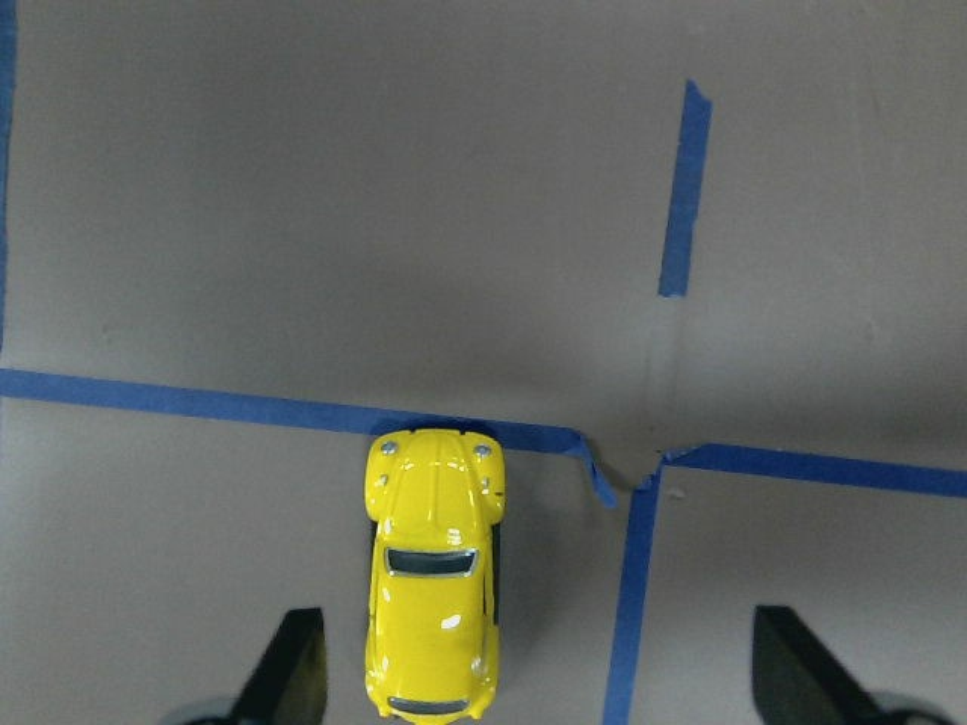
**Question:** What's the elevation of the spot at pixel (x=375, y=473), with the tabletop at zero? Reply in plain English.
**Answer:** The spot at pixel (x=375, y=473) is 19 millimeters above the tabletop.

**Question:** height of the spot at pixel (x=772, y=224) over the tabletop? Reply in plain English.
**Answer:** Relative to the tabletop, the height of the spot at pixel (x=772, y=224) is 0 millimeters.

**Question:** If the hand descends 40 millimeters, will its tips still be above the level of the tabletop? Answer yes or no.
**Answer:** Yes.

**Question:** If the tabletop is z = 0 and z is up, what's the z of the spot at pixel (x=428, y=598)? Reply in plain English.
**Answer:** Measured up from the tabletop, the spot at pixel (x=428, y=598) is at 35 millimeters.

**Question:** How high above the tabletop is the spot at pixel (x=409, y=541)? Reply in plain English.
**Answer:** Relative to the tabletop, the height of the spot at pixel (x=409, y=541) is 30 millimeters.

